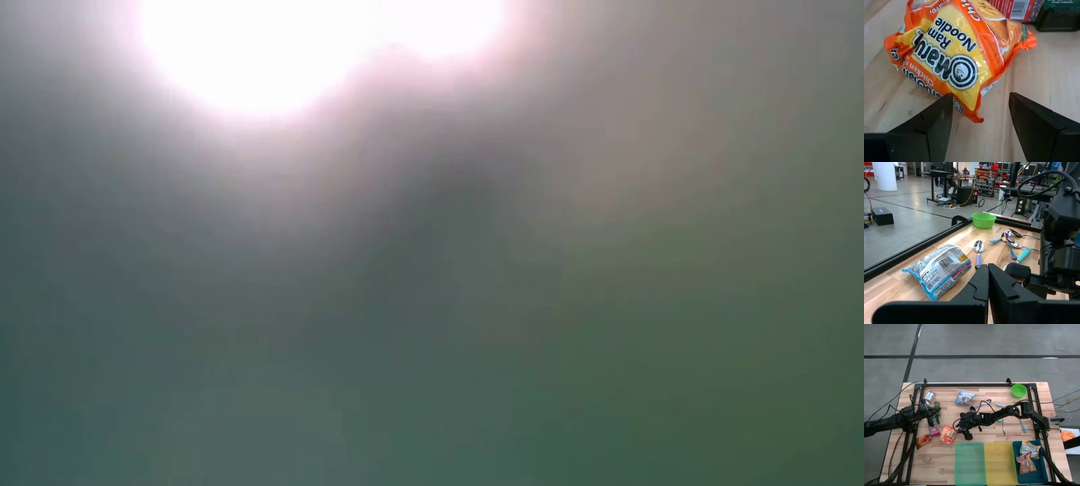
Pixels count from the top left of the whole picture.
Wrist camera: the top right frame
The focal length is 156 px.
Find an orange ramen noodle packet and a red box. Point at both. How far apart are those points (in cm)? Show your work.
Orange ramen noodle packet: at (957, 52), depth: about 11.1 cm
Red box: at (1011, 2), depth: about 18.0 cm
Difference in the image plane: about 9.1 cm
Depth difference = 18.0 - 11.1 = 6.9 cm
Straight-line distance = sqrt(difference in the image plane^2 + depth difference^2) = sqrt(9.1^2 + 6.9^2) = 11.4 cm
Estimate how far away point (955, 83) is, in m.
0.109
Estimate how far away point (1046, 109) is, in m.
0.079
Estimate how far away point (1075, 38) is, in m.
0.194
